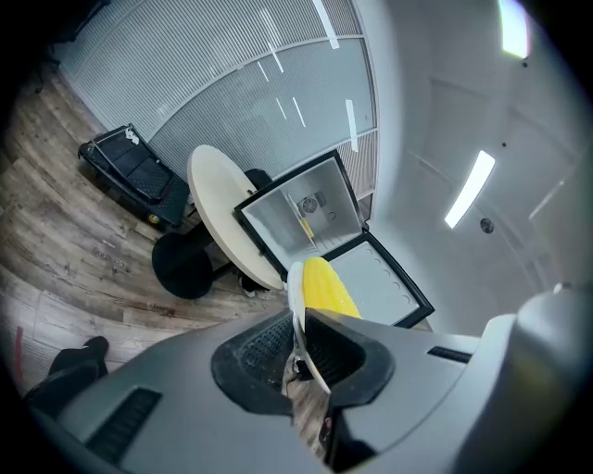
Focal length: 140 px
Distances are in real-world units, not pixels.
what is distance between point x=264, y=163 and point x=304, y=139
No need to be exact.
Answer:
~49 cm
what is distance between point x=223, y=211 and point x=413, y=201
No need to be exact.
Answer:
~347 cm
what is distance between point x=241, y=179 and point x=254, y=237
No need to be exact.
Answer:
~57 cm
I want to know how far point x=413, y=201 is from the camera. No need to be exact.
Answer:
About 246 cm from the camera.
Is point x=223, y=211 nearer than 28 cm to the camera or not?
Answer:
no
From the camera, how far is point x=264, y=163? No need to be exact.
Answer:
That's 134 cm.
